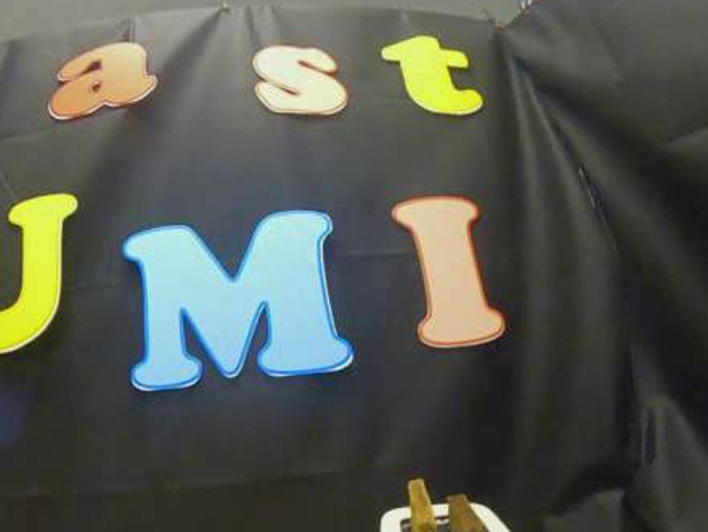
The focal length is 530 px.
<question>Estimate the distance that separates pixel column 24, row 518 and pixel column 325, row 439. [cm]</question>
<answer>52.4 centimeters</answer>
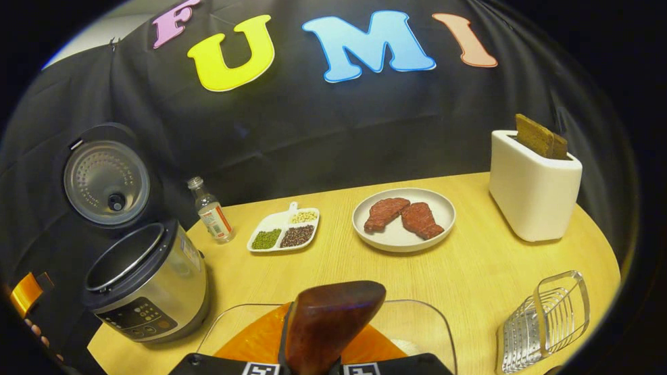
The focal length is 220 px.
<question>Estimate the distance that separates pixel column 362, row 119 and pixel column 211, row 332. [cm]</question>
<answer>67.8 centimeters</answer>
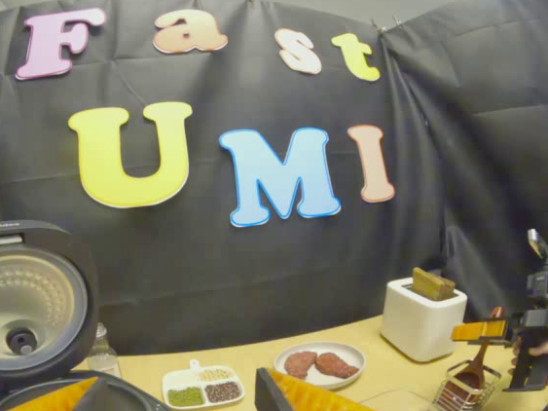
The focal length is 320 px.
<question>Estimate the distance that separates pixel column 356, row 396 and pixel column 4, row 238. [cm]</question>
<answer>66.6 centimeters</answer>
